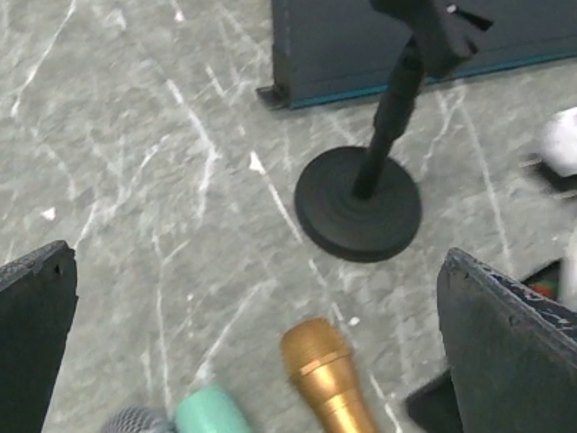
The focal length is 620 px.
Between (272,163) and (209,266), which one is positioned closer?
(209,266)

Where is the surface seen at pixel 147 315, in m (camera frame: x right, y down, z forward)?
(-0.106, 0.073, 0.465)

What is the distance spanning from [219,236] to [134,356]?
11.5 centimetres

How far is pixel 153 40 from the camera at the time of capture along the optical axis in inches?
23.77

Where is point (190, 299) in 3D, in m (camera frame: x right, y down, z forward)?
(-0.075, 0.063, 0.476)

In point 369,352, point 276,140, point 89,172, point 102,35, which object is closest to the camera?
point 369,352

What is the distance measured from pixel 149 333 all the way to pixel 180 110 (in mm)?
212

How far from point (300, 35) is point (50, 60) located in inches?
9.57

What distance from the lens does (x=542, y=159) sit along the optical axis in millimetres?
247

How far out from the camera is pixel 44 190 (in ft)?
1.66

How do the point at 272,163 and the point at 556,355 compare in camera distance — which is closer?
the point at 556,355

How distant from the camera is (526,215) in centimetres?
55.2

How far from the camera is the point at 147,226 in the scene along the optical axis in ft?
1.65

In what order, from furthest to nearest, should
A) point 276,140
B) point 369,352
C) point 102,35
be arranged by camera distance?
point 102,35, point 276,140, point 369,352

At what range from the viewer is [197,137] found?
21.69 inches

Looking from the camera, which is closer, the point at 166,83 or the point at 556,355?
the point at 556,355

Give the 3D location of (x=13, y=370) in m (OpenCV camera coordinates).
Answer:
(-0.051, 0.028, 0.115)

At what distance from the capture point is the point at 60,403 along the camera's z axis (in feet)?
1.40

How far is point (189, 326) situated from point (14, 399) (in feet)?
1.16

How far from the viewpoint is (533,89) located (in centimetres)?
63.0

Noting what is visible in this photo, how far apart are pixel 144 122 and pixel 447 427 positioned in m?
0.37

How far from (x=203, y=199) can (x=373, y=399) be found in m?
0.21

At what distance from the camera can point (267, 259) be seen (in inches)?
19.69
